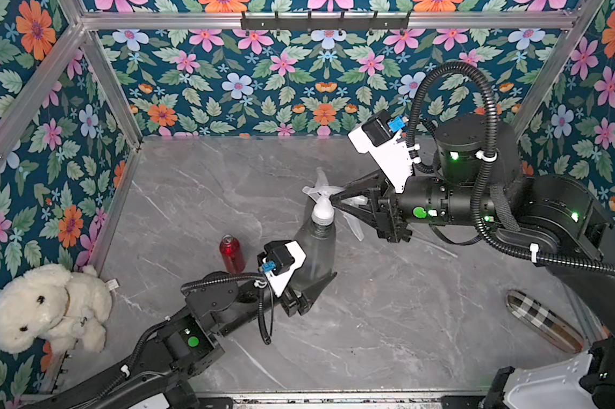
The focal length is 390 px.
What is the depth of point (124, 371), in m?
0.51
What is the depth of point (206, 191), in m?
1.11
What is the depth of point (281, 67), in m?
1.08
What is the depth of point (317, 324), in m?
0.87
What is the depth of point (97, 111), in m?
1.08
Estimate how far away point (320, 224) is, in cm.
56.2
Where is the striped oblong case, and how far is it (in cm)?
(521, 305), 86.1 cm
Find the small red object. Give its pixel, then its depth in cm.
(230, 247), 88.0 cm
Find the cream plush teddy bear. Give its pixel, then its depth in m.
(65, 309), 0.770 m
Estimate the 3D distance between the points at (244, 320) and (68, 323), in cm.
43.0
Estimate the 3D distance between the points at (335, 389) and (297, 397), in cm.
8.0
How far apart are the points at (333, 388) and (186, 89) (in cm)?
85.4
